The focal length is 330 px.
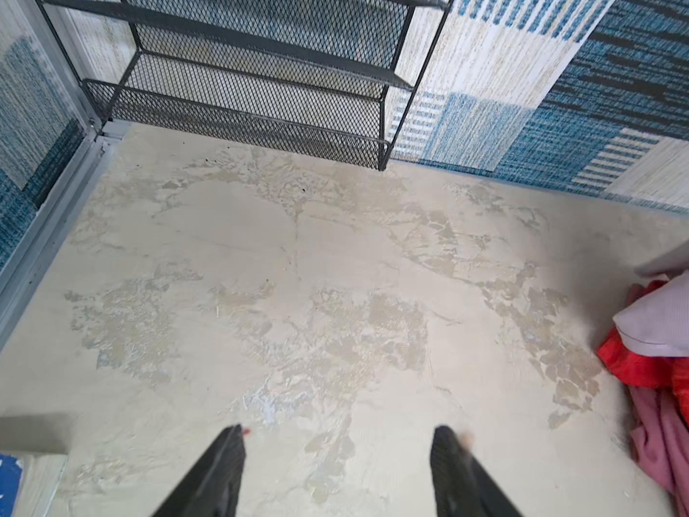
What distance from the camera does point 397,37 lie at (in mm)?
391

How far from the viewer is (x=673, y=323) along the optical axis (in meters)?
0.326

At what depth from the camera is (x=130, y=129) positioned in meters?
0.455

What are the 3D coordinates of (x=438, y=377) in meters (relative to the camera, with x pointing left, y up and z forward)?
(-0.104, -0.124, 0.367)

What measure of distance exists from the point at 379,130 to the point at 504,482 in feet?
1.284

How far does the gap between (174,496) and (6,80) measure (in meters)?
0.508

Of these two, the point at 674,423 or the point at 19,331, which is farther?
the point at 674,423

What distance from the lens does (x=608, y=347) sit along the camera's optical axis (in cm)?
40.5

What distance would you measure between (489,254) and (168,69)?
0.483m

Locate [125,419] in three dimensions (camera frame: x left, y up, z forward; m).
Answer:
(0.200, -0.138, 0.294)

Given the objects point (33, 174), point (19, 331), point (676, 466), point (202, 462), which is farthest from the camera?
point (33, 174)

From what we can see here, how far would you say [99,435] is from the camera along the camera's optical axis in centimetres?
28.4

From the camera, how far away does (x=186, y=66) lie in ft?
1.361

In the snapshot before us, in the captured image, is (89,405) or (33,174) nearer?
(89,405)

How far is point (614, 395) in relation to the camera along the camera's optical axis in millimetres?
397

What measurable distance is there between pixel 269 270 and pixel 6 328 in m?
0.260

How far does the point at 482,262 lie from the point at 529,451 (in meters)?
0.215

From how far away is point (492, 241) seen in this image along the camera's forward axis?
18.80 inches

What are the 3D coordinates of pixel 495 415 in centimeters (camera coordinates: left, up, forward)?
(-16.4, -16.0, 35.9)

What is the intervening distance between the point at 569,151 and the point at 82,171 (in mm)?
717

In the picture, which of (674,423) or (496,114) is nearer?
(674,423)

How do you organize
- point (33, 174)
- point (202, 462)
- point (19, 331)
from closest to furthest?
point (202, 462)
point (19, 331)
point (33, 174)

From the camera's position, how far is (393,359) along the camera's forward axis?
0.368 m
